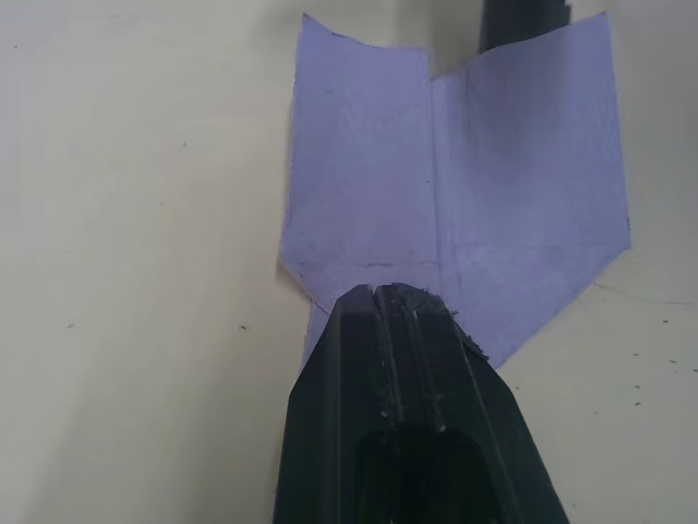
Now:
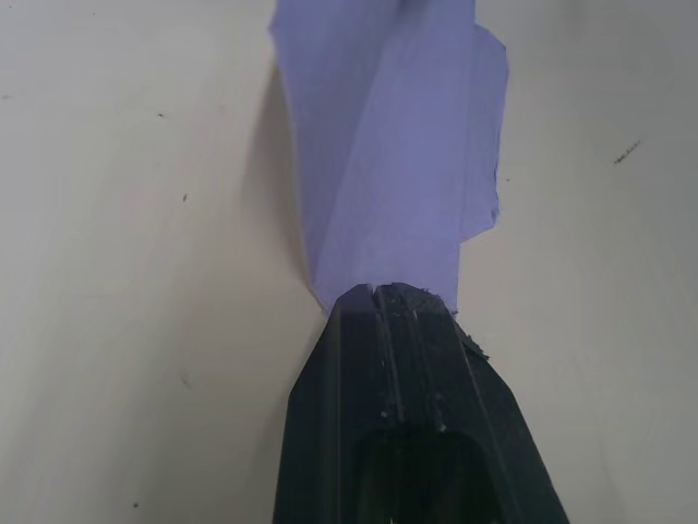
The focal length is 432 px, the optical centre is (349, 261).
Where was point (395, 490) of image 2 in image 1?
on the gripper
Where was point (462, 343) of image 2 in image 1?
on the gripper
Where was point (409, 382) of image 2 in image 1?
on the gripper
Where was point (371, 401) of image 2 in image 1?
on the gripper
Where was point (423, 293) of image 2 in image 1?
on the gripper
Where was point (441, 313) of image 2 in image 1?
on the gripper
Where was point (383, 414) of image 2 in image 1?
on the gripper
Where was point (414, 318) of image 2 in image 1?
on the gripper
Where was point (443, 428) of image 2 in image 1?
on the gripper
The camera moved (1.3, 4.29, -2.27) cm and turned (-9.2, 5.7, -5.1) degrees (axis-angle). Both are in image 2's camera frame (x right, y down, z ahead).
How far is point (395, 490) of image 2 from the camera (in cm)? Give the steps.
Same point in image 1: it moves with the camera, so can't triangulate
Depth by eye ≈ 5.7 cm
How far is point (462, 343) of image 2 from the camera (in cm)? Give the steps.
Same point in image 1: it moves with the camera, so can't triangulate
Depth by eye ≈ 6.9 cm
